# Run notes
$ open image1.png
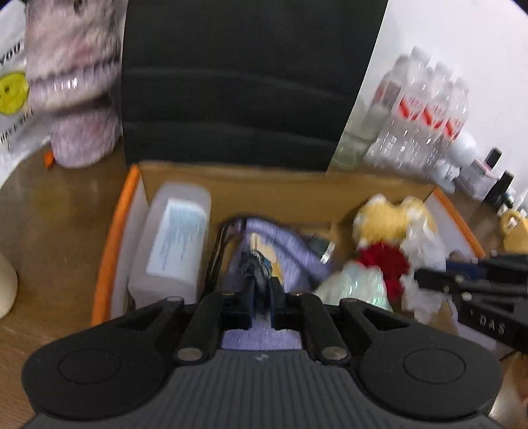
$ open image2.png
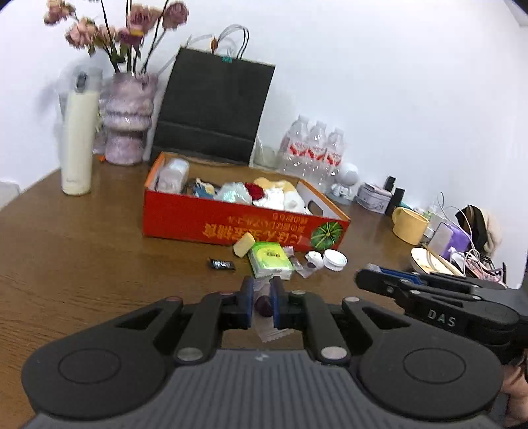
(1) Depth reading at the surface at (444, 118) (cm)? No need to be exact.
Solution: 77
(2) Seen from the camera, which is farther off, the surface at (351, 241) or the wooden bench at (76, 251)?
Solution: surface at (351, 241)
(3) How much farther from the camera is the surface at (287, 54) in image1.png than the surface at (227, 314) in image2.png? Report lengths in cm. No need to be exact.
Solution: 11
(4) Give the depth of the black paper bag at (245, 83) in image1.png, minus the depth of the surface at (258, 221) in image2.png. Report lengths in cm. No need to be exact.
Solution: -13
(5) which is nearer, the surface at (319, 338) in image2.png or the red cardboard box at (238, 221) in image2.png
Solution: surface at (319, 338) in image2.png
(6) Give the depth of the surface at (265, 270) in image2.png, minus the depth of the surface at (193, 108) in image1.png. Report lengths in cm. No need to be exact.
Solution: 7
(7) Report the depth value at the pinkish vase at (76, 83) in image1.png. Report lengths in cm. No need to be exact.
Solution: 17
